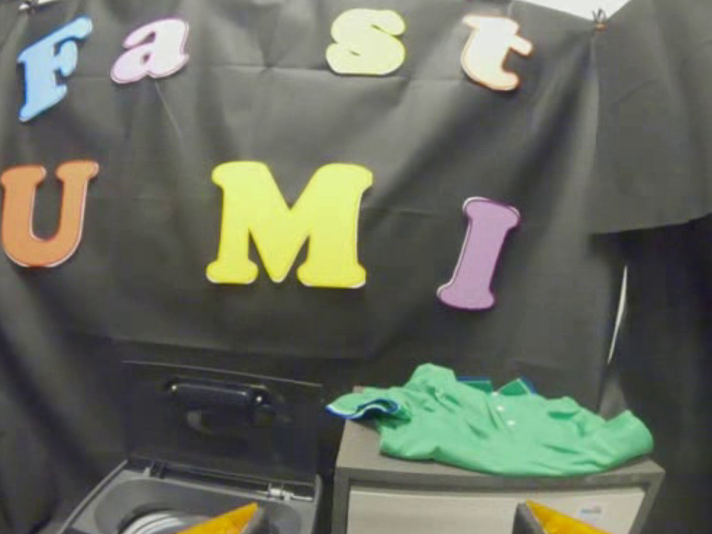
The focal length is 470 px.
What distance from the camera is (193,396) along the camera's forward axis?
0.725 metres

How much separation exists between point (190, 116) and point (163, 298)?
1.645ft

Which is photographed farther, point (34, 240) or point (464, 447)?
point (34, 240)

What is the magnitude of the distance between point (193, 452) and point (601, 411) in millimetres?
925

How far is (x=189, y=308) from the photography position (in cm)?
103.5

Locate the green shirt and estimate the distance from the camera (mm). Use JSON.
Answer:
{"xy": [496, 425], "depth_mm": 541}

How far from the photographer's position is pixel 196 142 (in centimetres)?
103.4

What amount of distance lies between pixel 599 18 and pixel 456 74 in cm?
54.8

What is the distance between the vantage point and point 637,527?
1.357ft

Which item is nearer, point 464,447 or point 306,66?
point 464,447

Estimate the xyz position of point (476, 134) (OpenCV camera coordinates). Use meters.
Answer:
(0.275, -0.369, 1.046)

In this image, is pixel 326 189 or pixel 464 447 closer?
pixel 464 447

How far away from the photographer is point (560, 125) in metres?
1.036

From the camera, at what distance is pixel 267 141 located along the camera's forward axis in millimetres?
1032

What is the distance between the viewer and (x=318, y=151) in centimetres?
103.5

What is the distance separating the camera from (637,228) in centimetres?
88.9

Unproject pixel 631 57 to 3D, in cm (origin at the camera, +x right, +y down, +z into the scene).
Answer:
(65.4, -63.6, 90.0)

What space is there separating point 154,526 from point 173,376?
31.3cm
